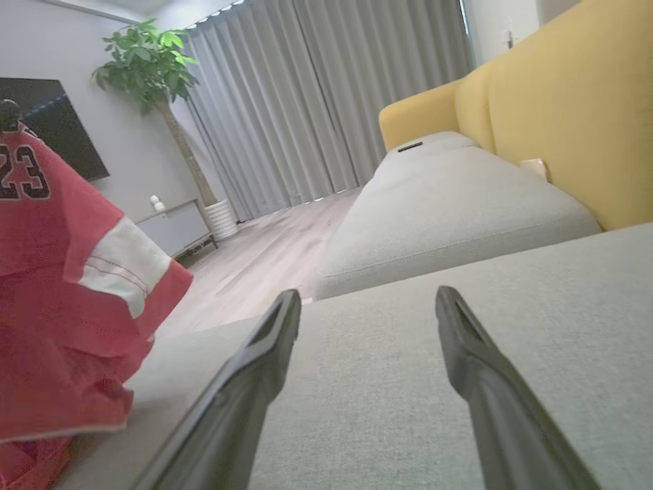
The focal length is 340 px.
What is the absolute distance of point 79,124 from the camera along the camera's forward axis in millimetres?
2672

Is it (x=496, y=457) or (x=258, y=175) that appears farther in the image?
(x=258, y=175)

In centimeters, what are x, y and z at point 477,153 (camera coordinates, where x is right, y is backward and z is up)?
(55.2, -120.5, 33.7)

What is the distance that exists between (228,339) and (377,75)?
3.564 meters

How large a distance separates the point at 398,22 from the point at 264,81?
1.471 metres

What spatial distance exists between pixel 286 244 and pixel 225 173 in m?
2.139

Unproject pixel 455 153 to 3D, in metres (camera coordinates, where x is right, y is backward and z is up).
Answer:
(0.515, -1.324, 0.366)

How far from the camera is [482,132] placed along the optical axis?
1547 mm

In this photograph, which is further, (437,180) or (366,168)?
(366,168)

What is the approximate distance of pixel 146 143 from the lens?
10.896 ft

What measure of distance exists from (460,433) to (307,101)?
3.876 meters

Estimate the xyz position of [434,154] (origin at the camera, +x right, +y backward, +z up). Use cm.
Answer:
(48.4, -148.8, 40.5)

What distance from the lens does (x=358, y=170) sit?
3.822 m

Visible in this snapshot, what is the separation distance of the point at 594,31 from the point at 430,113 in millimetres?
2255

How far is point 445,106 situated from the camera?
2557mm

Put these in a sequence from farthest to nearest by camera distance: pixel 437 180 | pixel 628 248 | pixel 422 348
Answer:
pixel 437 180, pixel 628 248, pixel 422 348

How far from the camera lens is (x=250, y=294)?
5.746 feet

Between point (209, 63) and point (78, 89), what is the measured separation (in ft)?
4.591

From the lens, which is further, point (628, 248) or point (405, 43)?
point (405, 43)

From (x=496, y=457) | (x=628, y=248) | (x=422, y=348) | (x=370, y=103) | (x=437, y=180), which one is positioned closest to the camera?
(x=496, y=457)

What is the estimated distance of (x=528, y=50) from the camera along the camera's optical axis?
0.876 meters

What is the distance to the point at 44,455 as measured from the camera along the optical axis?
0.302m

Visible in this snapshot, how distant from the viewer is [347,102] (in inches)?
142.25
